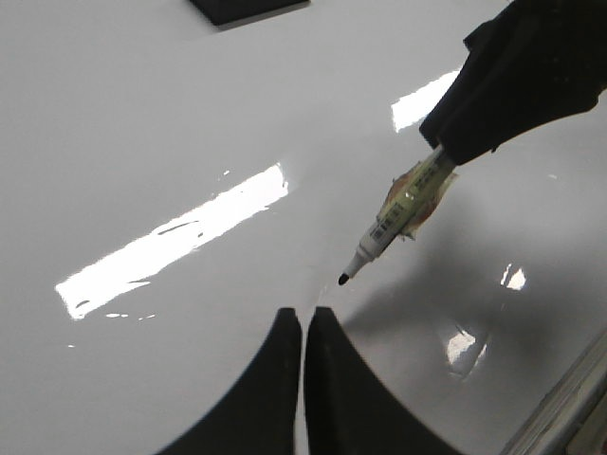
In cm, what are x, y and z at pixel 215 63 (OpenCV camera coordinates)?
(-7.5, -12.2, 39.7)

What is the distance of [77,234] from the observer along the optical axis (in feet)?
0.919

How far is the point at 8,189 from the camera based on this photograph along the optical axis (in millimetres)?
284

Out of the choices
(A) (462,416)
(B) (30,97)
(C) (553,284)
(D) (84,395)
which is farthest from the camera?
(C) (553,284)

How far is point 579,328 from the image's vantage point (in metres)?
0.345

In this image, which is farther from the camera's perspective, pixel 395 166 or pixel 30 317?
pixel 395 166

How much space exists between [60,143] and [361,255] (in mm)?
211

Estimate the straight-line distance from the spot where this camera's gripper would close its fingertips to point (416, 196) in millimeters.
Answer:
152

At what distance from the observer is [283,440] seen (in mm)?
63

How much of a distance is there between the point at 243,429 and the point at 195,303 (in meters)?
0.219

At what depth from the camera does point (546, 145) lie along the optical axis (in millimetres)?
463

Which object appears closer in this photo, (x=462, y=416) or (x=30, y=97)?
(x=462, y=416)

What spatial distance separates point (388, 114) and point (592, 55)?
8.62 inches

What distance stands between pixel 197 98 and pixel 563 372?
0.329 m

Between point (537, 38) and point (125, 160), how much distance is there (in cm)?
25.3

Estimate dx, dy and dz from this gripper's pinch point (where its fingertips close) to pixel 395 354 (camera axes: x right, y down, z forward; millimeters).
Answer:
(57, 58, 176)

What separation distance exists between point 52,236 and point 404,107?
0.309 m

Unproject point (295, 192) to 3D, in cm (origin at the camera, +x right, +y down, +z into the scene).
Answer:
(-0.6, -1.1, 34.2)

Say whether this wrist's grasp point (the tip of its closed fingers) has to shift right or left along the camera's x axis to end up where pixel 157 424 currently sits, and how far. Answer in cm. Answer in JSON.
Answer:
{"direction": "left", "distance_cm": 7.3}

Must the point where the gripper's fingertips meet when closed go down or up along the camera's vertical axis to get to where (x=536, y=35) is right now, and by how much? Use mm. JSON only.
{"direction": "up", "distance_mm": 113}

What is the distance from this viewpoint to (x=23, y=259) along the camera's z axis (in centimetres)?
26.4

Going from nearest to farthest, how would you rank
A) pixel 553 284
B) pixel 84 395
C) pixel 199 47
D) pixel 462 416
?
pixel 84 395, pixel 462 416, pixel 553 284, pixel 199 47

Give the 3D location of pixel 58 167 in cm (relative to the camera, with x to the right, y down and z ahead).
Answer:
(-15.7, -2.6, 30.2)

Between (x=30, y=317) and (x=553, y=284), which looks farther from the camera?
(x=553, y=284)

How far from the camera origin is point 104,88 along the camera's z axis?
13.69 inches

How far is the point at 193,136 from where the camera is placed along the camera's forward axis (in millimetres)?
345

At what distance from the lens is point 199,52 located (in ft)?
1.312
